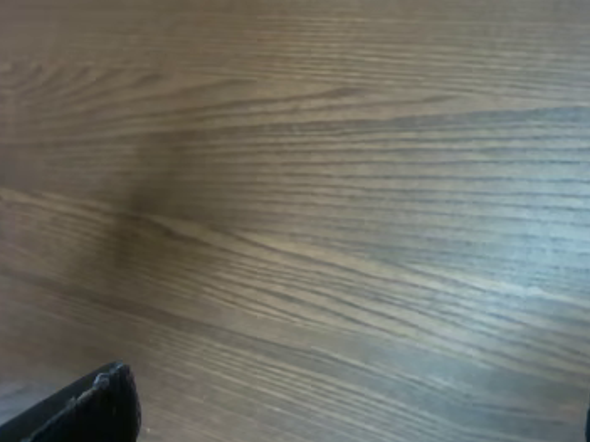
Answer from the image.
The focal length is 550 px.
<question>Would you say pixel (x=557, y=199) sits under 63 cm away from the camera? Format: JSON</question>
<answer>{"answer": true}</answer>
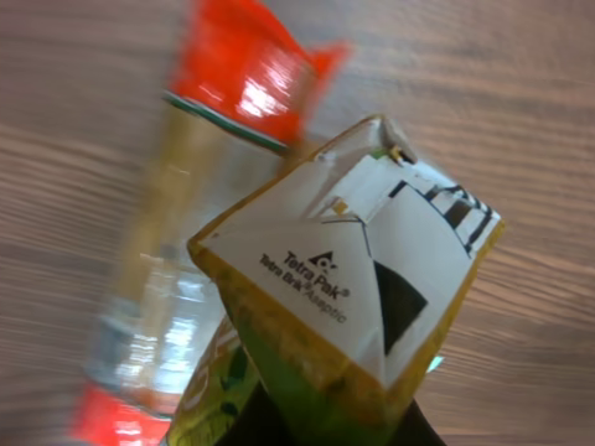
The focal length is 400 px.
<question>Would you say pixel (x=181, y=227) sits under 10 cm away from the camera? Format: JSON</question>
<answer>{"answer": false}</answer>
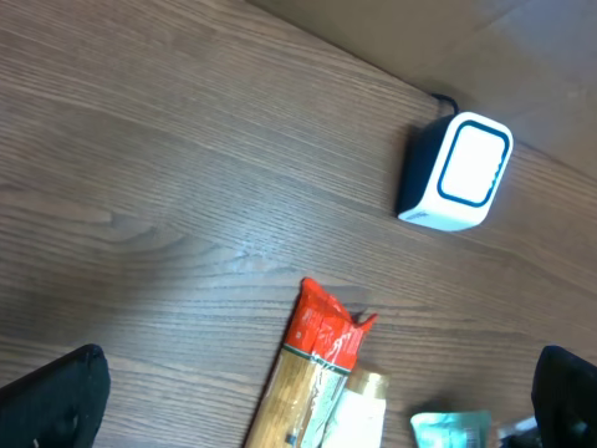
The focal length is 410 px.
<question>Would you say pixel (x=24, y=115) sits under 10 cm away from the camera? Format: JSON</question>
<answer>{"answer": false}</answer>
